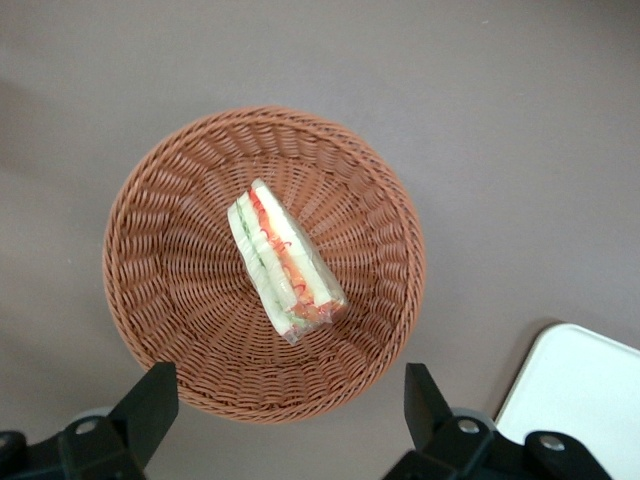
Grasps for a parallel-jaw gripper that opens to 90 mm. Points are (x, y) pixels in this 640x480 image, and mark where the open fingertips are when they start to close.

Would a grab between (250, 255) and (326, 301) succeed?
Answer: No

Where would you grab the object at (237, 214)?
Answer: [[239, 303], [336, 252]]

